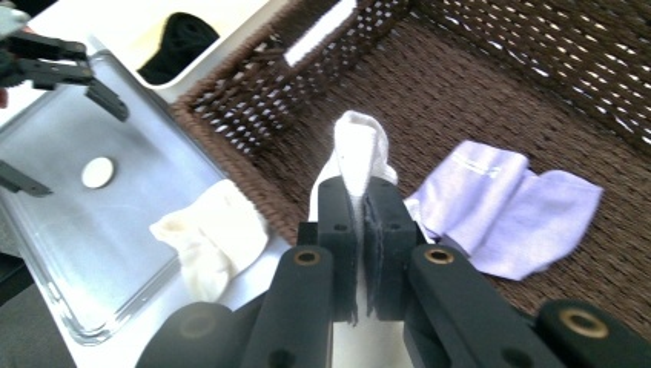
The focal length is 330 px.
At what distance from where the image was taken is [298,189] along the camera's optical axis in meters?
0.310

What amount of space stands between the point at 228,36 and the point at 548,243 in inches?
12.31

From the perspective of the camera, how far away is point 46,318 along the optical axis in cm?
41.5

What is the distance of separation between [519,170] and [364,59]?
18.7 cm

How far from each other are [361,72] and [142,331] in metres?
0.319

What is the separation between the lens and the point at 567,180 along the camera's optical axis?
10.19 inches

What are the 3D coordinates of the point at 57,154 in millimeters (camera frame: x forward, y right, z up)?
(376, -303, 33)

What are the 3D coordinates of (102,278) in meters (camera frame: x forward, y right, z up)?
(0.315, -0.212, -0.091)

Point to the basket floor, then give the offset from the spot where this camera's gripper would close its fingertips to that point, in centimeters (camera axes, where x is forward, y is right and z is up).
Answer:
[478, 85], offset (20.7, 13.8, 10.1)

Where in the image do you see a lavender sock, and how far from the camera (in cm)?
(508, 207), 25.2 cm

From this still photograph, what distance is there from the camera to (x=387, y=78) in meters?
0.335

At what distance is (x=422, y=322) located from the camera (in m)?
0.072

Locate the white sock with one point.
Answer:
[356,149]

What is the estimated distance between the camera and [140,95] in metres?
0.383

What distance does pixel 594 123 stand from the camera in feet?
0.948

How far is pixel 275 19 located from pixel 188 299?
0.244 metres

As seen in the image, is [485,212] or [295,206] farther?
[295,206]

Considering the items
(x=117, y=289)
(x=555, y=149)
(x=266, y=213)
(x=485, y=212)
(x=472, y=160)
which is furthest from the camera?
(x=117, y=289)

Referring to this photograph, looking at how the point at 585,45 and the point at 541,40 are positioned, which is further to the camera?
the point at 541,40

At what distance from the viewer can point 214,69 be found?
0.736 feet
